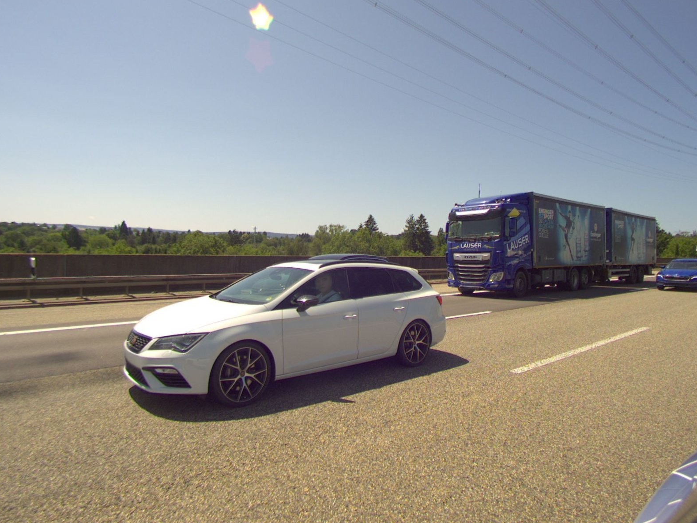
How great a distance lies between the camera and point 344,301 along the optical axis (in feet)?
17.4

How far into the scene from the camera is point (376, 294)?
5.62 m

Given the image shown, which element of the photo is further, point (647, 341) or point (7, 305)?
point (7, 305)

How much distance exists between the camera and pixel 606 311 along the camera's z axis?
1236 cm

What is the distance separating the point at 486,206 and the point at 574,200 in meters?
5.85

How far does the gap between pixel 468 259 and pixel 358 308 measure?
1215cm

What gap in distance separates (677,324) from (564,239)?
9.36 meters

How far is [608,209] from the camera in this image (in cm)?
2221

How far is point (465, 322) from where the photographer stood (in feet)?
33.1

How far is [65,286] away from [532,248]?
52.8 ft

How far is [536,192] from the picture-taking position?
17.2 meters

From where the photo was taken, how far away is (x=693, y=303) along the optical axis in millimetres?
14575

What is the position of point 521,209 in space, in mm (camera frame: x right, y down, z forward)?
(6473, -1868, 16619)

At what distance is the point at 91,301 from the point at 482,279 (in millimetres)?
13076

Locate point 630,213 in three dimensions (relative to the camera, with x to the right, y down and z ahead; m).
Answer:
(15.37, -2.53, 24.37)

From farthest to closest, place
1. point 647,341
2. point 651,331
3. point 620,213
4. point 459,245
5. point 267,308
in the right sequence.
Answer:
point 620,213
point 459,245
point 651,331
point 647,341
point 267,308

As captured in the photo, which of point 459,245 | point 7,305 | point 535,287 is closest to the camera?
point 7,305

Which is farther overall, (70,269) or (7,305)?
(70,269)

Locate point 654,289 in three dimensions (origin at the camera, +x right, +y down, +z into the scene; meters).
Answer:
(13.63, 1.22, 19.99)

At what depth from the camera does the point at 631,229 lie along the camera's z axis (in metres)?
24.4

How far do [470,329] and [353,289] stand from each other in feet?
14.9

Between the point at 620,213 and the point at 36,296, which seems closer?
the point at 36,296

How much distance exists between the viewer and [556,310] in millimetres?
12393
